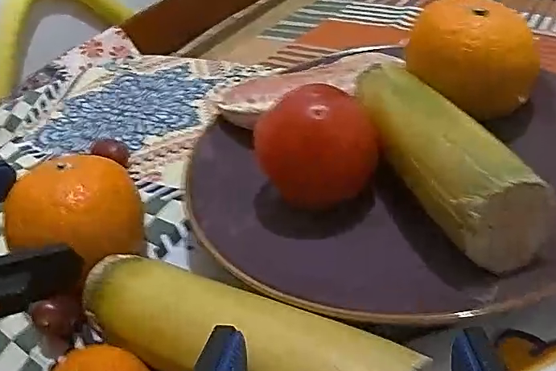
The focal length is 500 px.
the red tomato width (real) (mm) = 43
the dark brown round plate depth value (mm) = 175
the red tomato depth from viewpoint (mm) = 176
